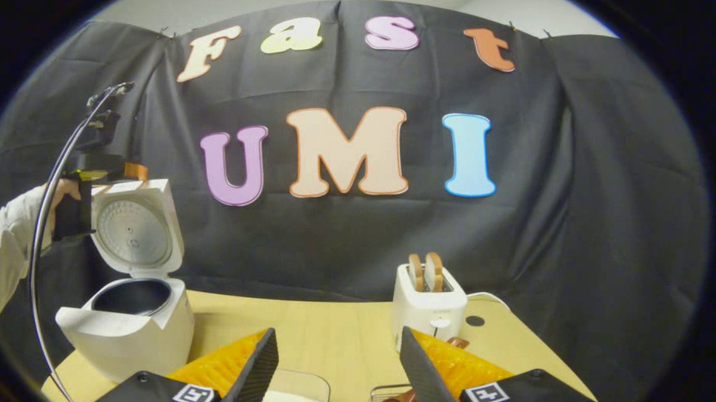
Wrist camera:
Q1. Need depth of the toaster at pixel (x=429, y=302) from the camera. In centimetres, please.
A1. 40.6 cm

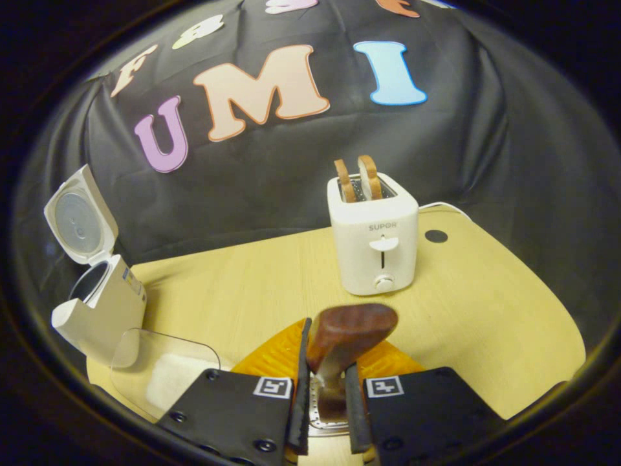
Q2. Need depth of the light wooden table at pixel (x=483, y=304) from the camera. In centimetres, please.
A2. 22.3 cm

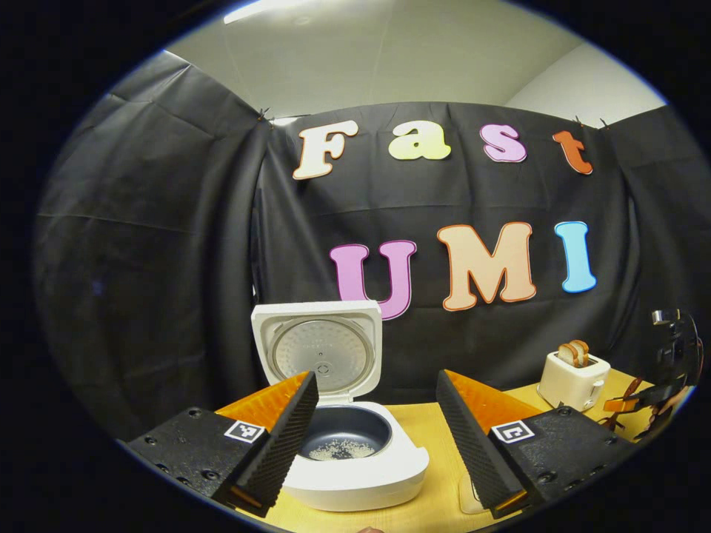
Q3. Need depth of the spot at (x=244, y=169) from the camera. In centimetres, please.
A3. 79.7 cm

